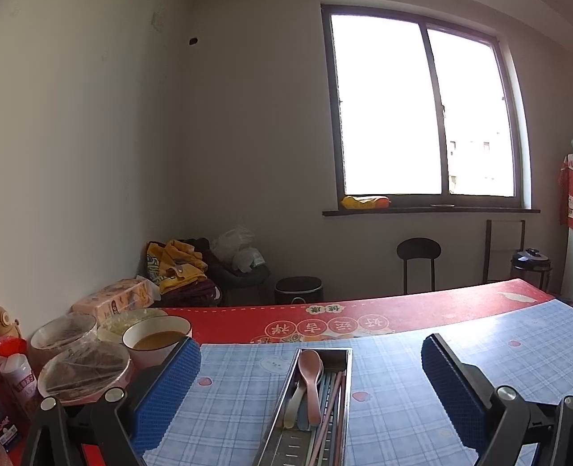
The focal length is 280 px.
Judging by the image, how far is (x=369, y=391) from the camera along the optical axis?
1.182ft

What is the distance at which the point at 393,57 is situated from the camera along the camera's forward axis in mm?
1411

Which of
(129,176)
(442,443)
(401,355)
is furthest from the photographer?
(129,176)

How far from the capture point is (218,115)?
1391 mm

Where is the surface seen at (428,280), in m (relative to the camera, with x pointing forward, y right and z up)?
(1.383, 0.797, -0.257)

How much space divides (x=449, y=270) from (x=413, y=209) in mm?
448

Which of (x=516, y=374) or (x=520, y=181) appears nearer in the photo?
(x=516, y=374)

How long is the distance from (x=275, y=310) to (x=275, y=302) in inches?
28.56

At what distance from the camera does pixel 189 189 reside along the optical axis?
1435mm

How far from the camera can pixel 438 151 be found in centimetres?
147.7

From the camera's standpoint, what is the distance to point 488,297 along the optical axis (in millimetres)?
610

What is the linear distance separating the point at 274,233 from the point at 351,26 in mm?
1445

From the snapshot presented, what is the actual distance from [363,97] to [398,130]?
28.7 centimetres

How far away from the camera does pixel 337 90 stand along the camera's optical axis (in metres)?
1.413

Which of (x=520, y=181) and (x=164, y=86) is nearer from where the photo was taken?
(x=164, y=86)

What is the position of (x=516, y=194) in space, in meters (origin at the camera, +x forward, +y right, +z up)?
(1.451, 1.626, 0.323)

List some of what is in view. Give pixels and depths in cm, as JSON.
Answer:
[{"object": "bench", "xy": [512, 363], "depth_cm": 32.6}, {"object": "pink spoon", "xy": [310, 379], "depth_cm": 37.2}, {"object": "tray", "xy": [302, 426], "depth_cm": 29.9}]

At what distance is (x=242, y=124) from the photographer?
1395 millimetres
